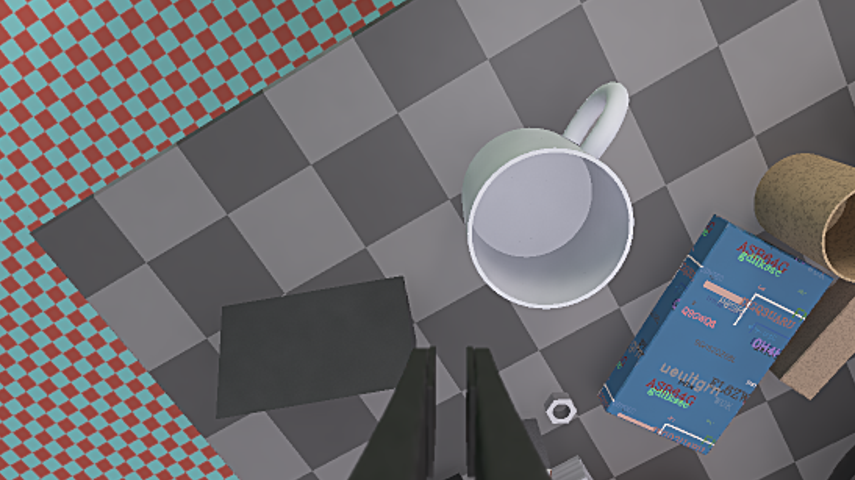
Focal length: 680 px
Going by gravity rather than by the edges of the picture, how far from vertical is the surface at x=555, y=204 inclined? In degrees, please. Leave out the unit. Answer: 90
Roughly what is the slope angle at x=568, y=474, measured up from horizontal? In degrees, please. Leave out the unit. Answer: 90
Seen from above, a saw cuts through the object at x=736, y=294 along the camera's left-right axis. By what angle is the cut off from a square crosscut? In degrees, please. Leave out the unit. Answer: 29
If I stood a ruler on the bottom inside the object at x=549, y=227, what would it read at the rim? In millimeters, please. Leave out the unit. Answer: 64
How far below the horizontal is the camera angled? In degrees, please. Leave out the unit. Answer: 72
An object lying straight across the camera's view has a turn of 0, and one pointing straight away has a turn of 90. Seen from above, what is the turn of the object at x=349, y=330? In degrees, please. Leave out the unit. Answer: 10
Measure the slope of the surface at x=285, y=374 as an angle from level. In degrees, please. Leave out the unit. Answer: 53
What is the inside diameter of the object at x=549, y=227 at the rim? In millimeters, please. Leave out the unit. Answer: 70
